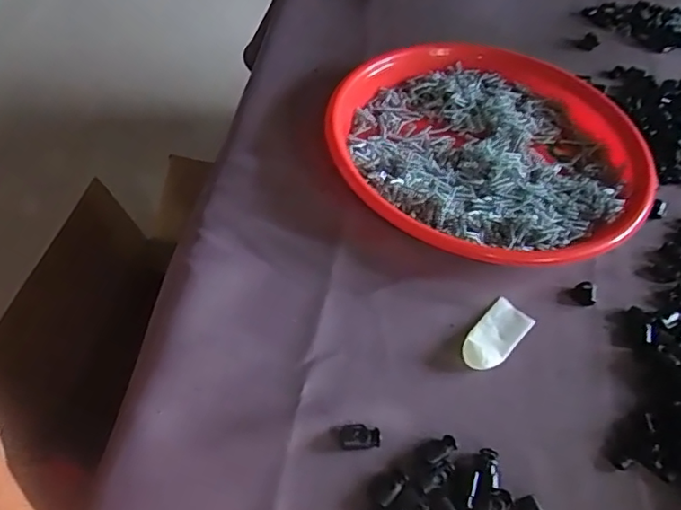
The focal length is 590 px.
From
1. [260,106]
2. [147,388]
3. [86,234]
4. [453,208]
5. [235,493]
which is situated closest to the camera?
[235,493]

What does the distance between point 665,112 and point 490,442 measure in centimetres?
33.8

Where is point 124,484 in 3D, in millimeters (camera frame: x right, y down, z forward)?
(-106, 113, 289)

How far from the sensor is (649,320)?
14.51 inches

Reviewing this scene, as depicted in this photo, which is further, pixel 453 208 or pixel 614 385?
pixel 453 208

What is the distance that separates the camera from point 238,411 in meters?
0.32

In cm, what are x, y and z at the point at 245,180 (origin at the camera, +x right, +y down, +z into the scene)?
(-6.9, -5.4, 42.6)

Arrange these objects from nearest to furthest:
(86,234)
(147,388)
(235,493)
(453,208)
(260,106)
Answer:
(235,493), (147,388), (453,208), (260,106), (86,234)

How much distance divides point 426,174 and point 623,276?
15.0 centimetres

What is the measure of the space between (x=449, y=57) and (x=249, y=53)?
43.2 centimetres

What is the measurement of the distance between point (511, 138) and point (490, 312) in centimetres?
16.2

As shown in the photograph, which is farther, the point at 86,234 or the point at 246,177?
the point at 86,234

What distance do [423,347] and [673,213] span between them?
0.746 feet

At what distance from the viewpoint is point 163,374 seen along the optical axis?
0.32m

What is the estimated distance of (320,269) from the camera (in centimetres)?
37.7

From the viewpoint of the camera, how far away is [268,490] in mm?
290

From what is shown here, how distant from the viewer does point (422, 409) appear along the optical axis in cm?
32.1

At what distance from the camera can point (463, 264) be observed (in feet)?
1.26

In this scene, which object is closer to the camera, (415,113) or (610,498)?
(610,498)

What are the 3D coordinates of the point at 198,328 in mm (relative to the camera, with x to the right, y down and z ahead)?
(-83, 43, 344)

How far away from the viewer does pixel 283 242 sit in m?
0.39

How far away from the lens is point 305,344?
13.43 inches

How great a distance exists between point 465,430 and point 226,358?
138 mm
